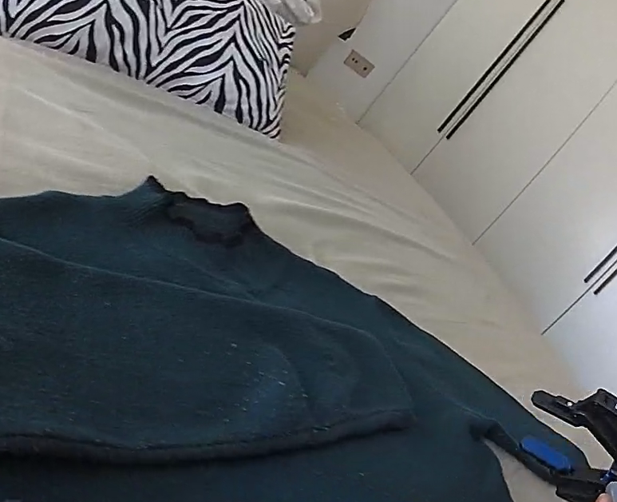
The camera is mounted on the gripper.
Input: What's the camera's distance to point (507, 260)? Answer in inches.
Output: 74
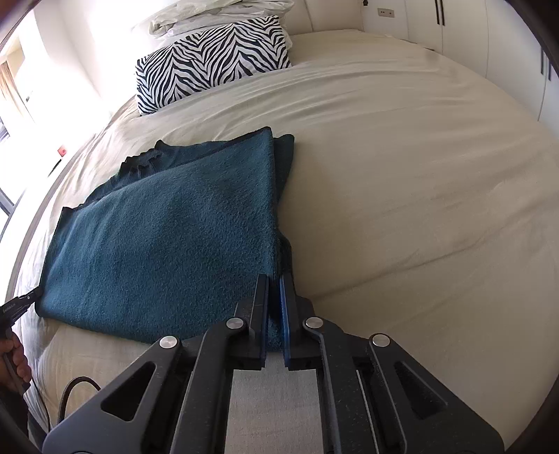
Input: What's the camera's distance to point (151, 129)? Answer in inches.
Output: 17
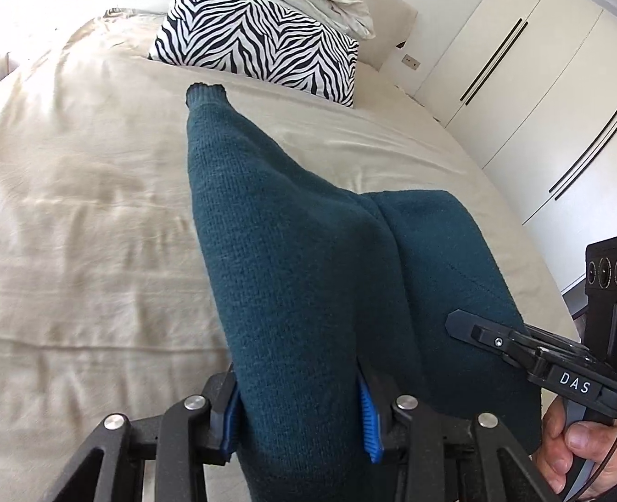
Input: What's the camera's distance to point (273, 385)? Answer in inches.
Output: 3
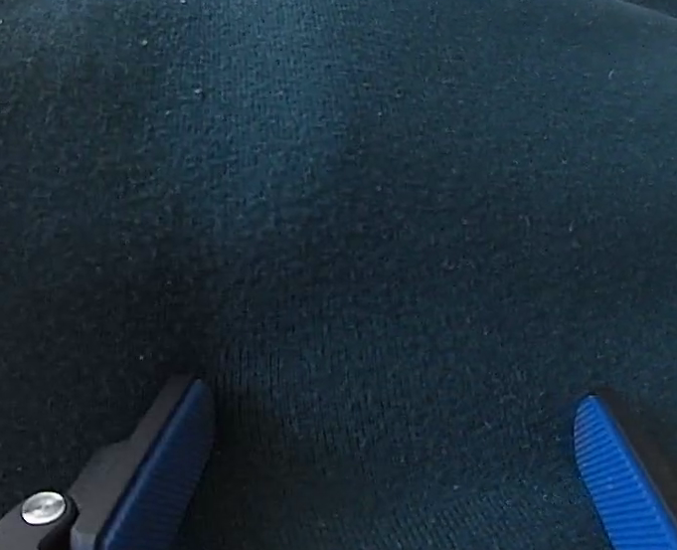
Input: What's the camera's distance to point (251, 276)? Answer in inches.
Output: 5
